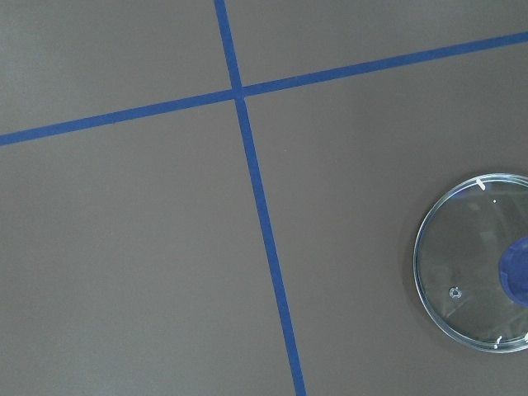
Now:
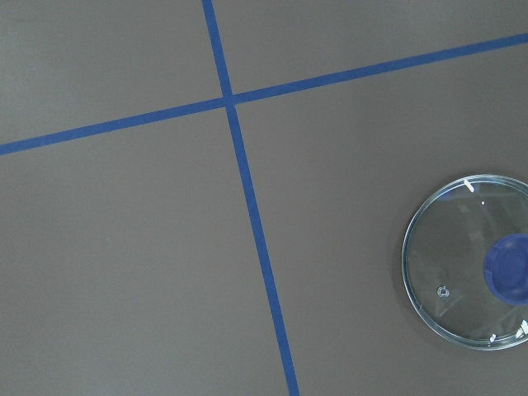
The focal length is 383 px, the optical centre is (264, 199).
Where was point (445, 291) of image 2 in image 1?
[458, 292]
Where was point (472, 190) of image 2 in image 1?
[483, 189]
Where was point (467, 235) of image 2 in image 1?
[479, 235]
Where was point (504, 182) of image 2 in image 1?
[518, 181]
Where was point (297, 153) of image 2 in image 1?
[307, 149]
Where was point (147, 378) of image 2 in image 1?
[150, 377]
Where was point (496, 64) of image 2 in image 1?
[512, 61]
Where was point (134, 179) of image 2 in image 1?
[139, 173]
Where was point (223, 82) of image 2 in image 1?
[233, 74]
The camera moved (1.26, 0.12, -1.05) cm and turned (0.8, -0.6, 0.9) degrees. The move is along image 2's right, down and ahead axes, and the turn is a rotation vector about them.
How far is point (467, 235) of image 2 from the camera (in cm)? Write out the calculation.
Same point in image 1: (479, 235)
Lens distortion: small
With the camera's turn undone = (479, 235) rotated by (-0.8, 0.6, -0.9) degrees = (485, 237)
Shift in x = 485 - 467 = 18 px
Pixels from centre = 485 - 264 = 221 px
Depth = (focal length * move right - pixels from centre * move ahead) / shift = (383 * 1.26 - 221 * (-1.05)) / 18 = (482.58 - (-232.05)) / 18 = 714.63 / 18 = 39.7 cm
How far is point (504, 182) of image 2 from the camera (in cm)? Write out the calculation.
Same point in image 1: (518, 181)
Lens distortion: small
With the camera's turn undone = (518, 181) rotated by (-0.8, 0.6, -0.9) degrees = (523, 182)
Shift in x = 523 - 504 = 19 px
Pixels from centre = 523 - 264 = 259 px
Depth = (focal length * move right - pixels from centre * move ahead) / shift = (383 * 1.26 - 259 * (-1.05)) / 19 = (482.58 - (-271.95)) / 19 = 754.53 / 19 = 39.7 cm
